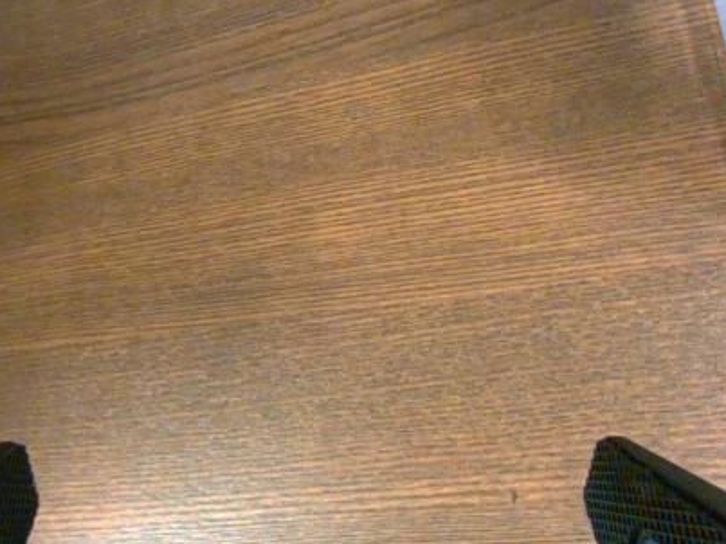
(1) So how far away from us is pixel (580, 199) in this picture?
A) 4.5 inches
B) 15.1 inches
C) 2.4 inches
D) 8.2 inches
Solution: D) 8.2 inches
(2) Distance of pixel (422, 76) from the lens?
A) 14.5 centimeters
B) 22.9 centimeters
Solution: B) 22.9 centimeters
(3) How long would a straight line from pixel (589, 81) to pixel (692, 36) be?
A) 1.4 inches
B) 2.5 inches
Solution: A) 1.4 inches
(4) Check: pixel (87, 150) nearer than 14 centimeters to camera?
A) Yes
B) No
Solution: B) No
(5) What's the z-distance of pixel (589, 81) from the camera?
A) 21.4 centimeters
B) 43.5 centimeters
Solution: A) 21.4 centimeters
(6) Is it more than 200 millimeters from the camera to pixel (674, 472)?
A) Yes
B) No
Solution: B) No
